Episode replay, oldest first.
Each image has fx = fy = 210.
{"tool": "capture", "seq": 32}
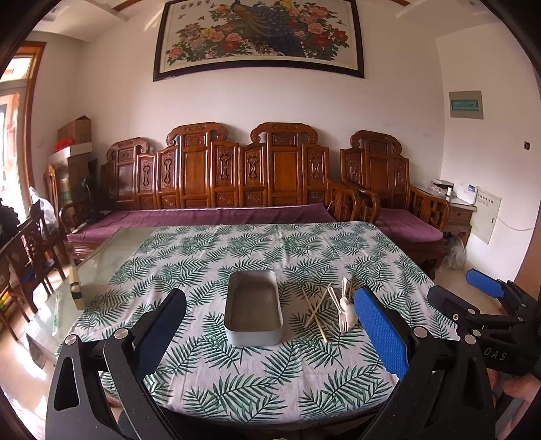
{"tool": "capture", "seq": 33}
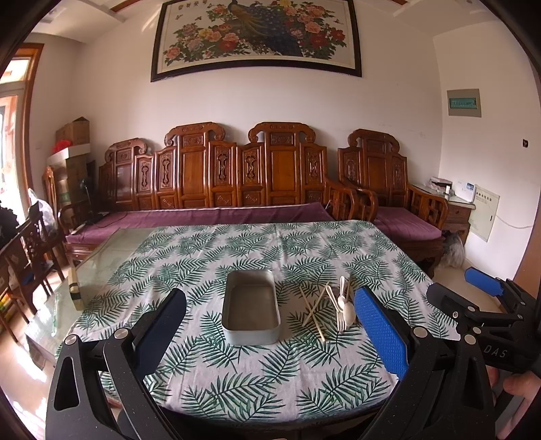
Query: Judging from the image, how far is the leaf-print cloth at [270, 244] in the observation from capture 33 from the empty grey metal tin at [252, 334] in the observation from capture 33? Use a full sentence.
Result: The leaf-print cloth at [270, 244] in the observation from capture 33 and the empty grey metal tin at [252, 334] in the observation from capture 33 sit about 1.5 ft from each other.
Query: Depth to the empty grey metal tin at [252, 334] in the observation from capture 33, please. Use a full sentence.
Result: The distance from the camera to the empty grey metal tin at [252, 334] in the observation from capture 33 is 1.2 ft.
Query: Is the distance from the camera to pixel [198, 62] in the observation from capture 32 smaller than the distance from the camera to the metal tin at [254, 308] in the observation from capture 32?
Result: No
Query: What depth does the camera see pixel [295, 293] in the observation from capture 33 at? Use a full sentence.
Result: The camera depth at pixel [295, 293] in the observation from capture 33 is 1.8 ft.
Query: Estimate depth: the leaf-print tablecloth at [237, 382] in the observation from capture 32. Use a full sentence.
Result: Relative to the camera, the leaf-print tablecloth at [237, 382] in the observation from capture 32 sits at a depth of 1.0 ft.
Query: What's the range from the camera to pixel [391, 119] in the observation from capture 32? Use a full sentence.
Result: From the lens, pixel [391, 119] in the observation from capture 32 is about 4.8 ft away.
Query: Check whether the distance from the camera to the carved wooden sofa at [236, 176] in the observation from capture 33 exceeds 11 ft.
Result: No
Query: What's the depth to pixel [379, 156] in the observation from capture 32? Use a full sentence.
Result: Along the camera's viewing axis, pixel [379, 156] in the observation from capture 32 is 5.0 ft out.
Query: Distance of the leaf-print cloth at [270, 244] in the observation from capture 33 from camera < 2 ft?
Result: No
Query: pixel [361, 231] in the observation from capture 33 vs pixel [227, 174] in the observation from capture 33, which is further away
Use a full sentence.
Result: Of pixel [361, 231] in the observation from capture 33 and pixel [227, 174] in the observation from capture 33, the one farther from the camera is pixel [227, 174] in the observation from capture 33.
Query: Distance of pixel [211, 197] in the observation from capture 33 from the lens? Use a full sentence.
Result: The depth of pixel [211, 197] in the observation from capture 33 is 5.2 ft.
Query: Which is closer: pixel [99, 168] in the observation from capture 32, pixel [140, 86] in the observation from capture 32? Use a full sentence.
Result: Pixel [99, 168] in the observation from capture 32 and pixel [140, 86] in the observation from capture 32 differ in depth, and the closer of them is pixel [140, 86] in the observation from capture 32.
